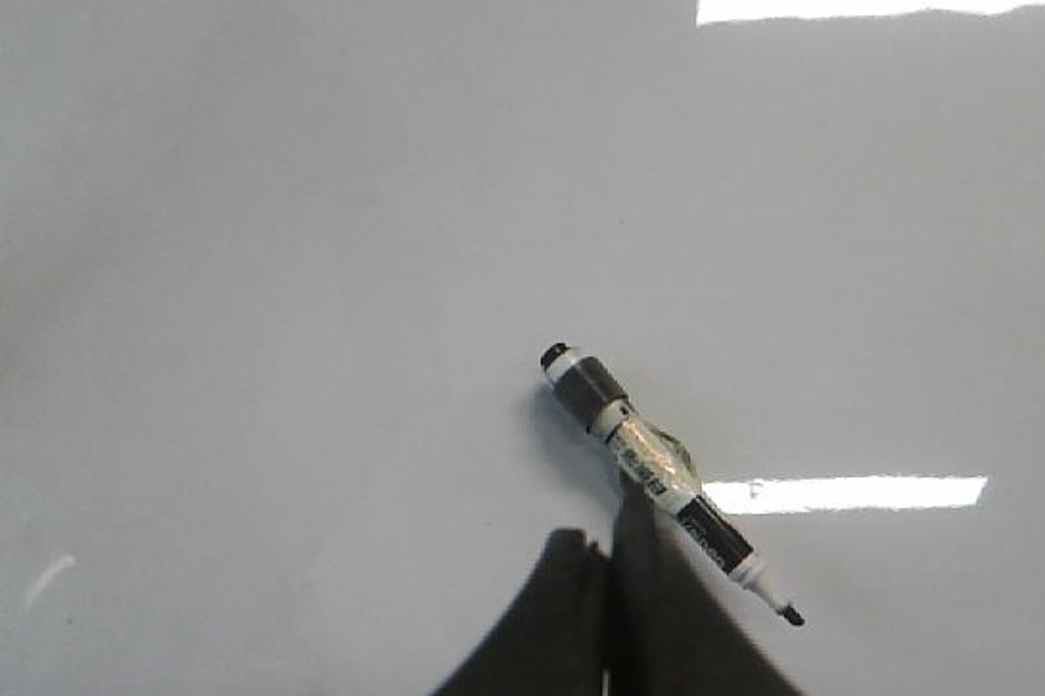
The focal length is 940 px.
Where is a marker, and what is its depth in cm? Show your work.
Position in the image: (589, 394)
Opposite edges: (656, 504), (693, 469)
Apparent size = √((693 − 656)² + (504 − 469)²) = 51 px
Physical size ≈ 2.0 cm
Depth = focal length × physical size ÷ apparent size = 940 × 2.0 ÷ 51 = 36.9 cm
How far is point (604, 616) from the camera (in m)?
0.114
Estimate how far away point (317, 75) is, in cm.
40.6
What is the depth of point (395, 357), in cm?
38.2
